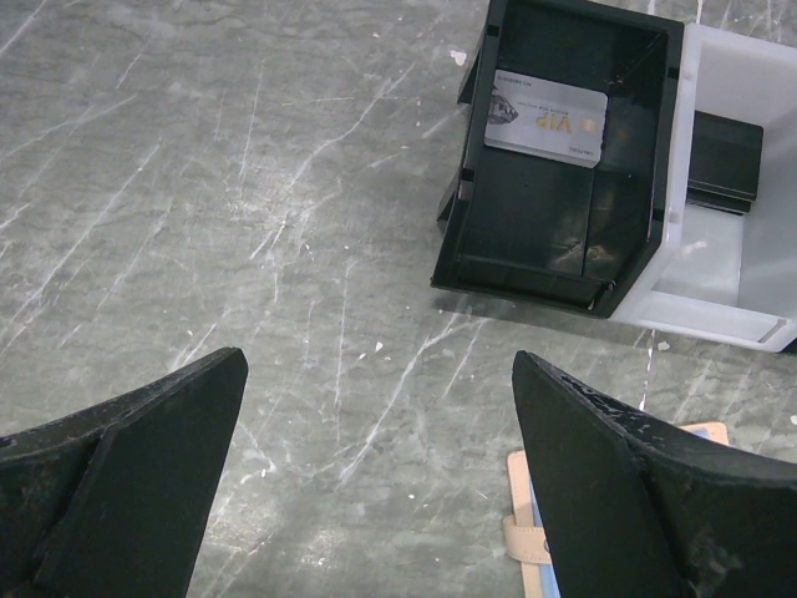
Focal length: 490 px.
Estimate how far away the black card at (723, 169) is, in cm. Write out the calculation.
True size ≈ 6.6 cm
Endpoints: (719, 208), (729, 120)
Apparent size = √((729 - 719)² + (208 - 120)²) = 89 px
Depth = focal length × true size / apparent size = 490 × 6.6 / 89 = 36.3 cm
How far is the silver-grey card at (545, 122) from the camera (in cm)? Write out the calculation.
True size ≈ 5.7 cm
Endpoints: (538, 156), (554, 82)
Apparent size = √((554 - 538)² + (156 - 82)²) = 76 px
Depth = focal length × true size / apparent size = 490 × 5.7 / 76 = 36.8 cm
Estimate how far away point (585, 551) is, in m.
0.103
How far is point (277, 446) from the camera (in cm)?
32.1
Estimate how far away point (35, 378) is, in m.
0.314
